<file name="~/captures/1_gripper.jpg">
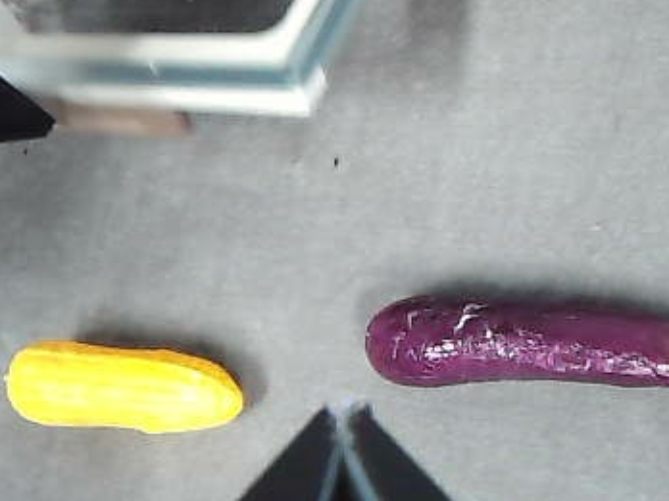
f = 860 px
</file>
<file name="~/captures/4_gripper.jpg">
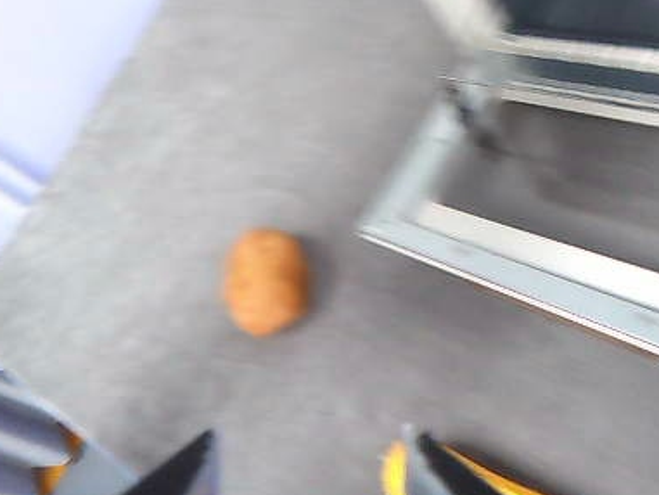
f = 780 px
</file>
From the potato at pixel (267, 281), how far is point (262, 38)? 32.9cm
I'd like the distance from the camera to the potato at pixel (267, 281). 56.6cm
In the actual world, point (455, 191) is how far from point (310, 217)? 12.9cm
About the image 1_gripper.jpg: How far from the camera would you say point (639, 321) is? 35.6cm
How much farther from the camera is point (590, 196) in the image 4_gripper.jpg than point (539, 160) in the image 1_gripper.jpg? 9.3cm
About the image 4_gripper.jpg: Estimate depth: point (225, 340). 62.9cm
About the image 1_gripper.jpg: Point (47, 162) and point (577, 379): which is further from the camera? point (47, 162)
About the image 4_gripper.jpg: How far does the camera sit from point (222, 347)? 62.9cm
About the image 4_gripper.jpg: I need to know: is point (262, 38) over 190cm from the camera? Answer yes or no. no
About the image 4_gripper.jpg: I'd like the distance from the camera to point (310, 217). 64.2cm
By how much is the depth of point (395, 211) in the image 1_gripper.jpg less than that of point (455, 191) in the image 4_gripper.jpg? 13.2cm
